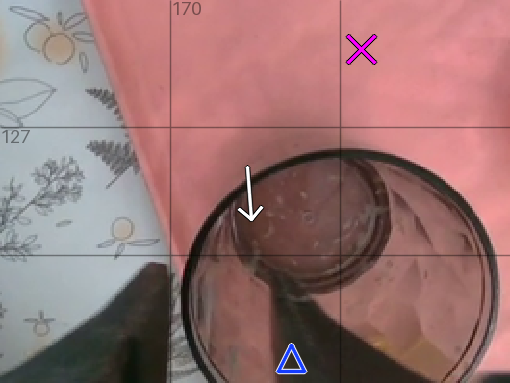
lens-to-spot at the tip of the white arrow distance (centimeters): 19.8
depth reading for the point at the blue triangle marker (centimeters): 10.6
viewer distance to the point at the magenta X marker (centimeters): 20.6
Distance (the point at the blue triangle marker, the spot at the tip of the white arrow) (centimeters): 9.5
